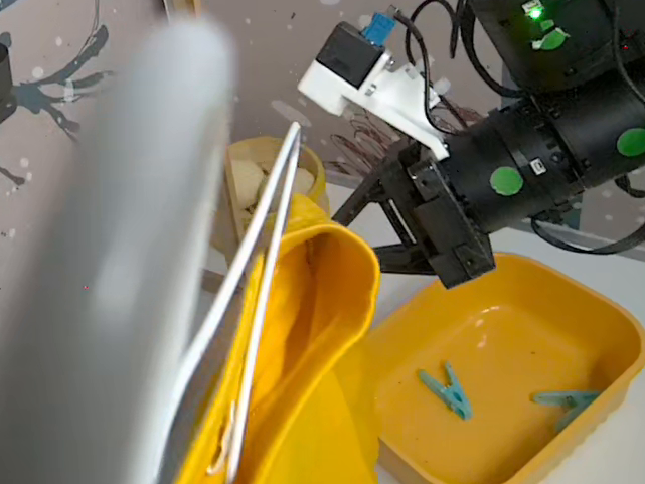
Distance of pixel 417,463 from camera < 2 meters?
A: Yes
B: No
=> A
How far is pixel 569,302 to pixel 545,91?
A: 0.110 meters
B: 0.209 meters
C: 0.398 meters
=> C
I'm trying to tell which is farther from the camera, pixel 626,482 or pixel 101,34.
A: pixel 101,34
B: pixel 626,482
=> A
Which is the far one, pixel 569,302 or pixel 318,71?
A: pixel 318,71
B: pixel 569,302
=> B
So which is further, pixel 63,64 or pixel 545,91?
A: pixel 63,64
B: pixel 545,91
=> A
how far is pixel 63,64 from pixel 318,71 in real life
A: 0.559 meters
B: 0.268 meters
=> A
